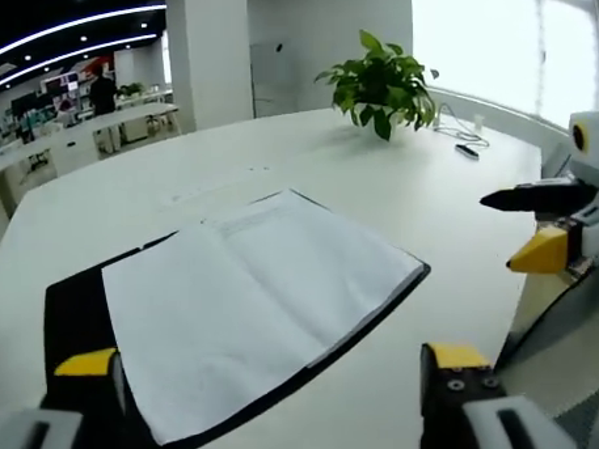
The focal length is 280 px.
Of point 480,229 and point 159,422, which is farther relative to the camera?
point 480,229

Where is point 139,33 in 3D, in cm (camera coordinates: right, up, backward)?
(-357.0, 452.5, -446.4)

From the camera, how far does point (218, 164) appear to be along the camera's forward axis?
69.9cm

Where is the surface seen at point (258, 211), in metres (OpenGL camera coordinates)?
(-0.068, 0.022, -0.460)

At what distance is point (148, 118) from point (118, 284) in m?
4.773

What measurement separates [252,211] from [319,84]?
287.5cm

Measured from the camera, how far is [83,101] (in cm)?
322.8

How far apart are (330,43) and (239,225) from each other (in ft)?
9.506

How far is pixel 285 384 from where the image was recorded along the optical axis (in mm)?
222

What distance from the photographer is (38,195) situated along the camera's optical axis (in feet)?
1.964

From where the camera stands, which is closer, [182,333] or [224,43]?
[182,333]

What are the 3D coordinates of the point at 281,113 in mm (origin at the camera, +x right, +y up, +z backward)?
(-221, 1480, -3456)

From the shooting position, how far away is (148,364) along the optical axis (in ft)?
0.726

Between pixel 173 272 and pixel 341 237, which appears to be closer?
pixel 173 272

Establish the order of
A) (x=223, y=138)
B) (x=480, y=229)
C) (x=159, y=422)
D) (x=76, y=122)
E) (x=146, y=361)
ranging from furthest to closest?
(x=76, y=122) > (x=223, y=138) > (x=480, y=229) > (x=146, y=361) > (x=159, y=422)

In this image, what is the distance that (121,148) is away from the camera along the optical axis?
3665mm

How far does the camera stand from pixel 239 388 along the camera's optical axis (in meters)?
0.211

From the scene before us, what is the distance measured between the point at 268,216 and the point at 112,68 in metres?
6.992

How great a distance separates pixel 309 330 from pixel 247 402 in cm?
9.6

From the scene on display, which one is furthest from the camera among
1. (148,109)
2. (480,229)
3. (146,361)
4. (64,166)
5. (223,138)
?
(148,109)

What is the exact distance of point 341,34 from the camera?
2.377 meters

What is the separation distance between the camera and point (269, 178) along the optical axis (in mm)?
610

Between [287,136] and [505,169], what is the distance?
788 millimetres
